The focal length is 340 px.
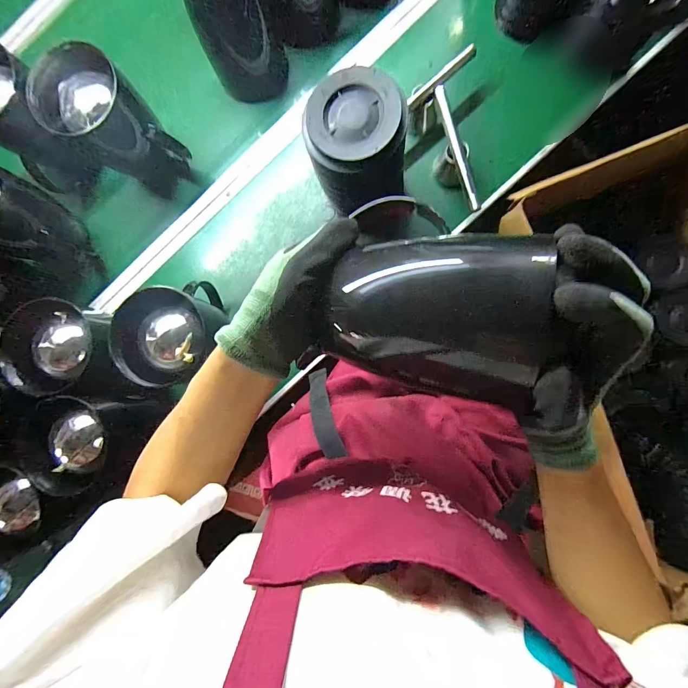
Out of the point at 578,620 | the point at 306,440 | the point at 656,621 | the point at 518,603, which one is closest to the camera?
the point at 518,603

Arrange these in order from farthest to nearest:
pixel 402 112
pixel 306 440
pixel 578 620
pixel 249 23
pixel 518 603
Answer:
1. pixel 249 23
2. pixel 306 440
3. pixel 402 112
4. pixel 578 620
5. pixel 518 603

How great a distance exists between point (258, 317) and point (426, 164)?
0.49 m

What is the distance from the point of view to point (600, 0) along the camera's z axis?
19.57 inches

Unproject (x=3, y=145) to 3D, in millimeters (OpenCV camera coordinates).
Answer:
(-539, -313, 539)

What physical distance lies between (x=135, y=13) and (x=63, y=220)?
390 millimetres

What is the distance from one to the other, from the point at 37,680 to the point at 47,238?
0.67 metres

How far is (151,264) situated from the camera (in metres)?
0.63

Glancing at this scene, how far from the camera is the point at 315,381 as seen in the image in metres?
0.56

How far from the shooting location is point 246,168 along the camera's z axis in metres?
0.63

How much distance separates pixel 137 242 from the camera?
0.69m

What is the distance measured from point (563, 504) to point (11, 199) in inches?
32.39

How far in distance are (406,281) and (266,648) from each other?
0.917 feet

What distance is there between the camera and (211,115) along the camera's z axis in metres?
0.63

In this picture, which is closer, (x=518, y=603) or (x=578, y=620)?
(x=518, y=603)

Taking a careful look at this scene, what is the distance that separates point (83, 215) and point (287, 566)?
0.71 meters

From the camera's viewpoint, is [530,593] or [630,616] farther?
[630,616]

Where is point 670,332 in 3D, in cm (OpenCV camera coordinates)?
(69.9, -2.5, 72.9)

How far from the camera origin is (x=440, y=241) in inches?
22.27

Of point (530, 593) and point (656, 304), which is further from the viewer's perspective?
point (656, 304)

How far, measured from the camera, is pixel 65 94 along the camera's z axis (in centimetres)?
47.7

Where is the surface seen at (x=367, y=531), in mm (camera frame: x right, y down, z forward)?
(16, 133, 242)

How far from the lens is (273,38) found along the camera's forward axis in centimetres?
56.7
